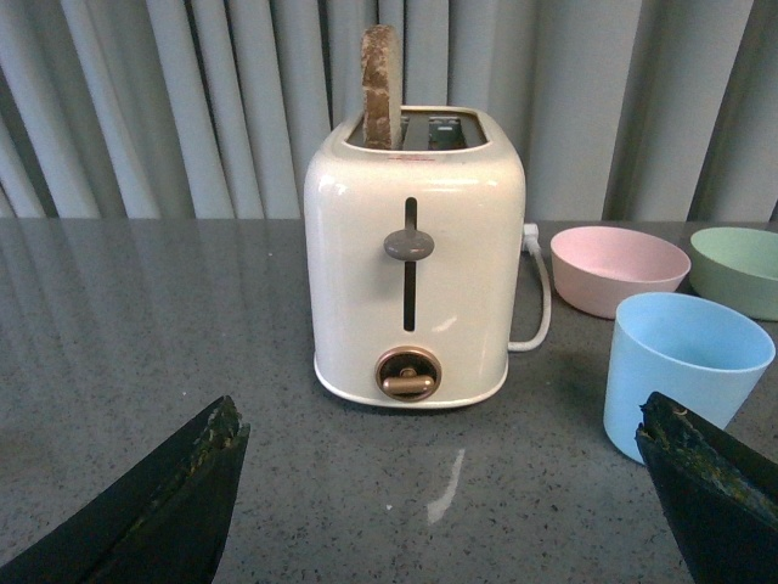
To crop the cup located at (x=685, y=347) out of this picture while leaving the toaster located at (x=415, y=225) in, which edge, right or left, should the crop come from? Right.
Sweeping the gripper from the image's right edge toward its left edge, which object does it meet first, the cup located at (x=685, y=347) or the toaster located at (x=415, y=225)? The cup.
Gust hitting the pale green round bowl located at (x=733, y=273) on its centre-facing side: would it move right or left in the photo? Right.
